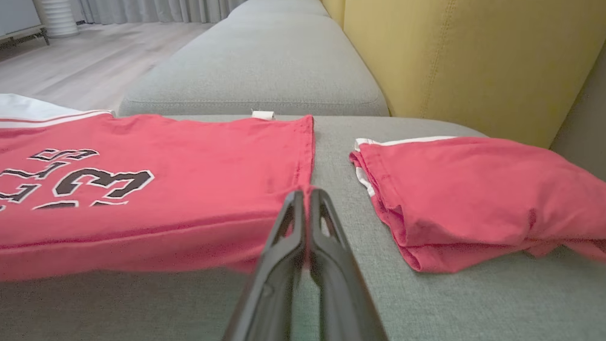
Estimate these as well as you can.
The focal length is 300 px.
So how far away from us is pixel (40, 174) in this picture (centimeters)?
25.8

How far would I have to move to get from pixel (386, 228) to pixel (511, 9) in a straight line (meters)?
0.425

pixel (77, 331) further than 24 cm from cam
no

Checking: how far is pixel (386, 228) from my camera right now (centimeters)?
23.4

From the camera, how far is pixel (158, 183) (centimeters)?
24.7

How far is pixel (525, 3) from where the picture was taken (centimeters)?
42.8

